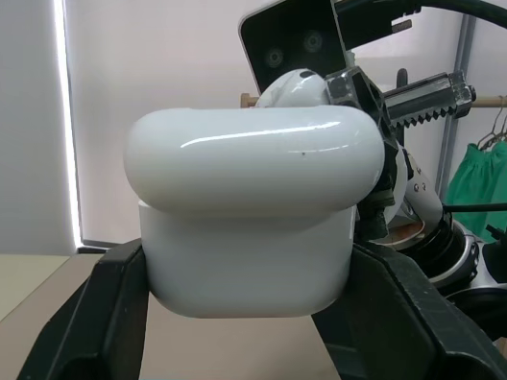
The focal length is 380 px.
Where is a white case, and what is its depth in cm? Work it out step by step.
Location: (252, 215)
Endpoints: (139, 214), (354, 210)
Size in pixels = sqrt((354 - 139)^2 + (214 - 210)^2) = 215 px
True size: about 4.9 cm
Distance from the camera = focal length * true size / size in pixels = 380 * 4.9 / 215 = 8.7 cm
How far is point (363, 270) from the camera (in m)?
0.087
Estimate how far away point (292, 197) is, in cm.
7.3
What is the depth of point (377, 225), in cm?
13.6
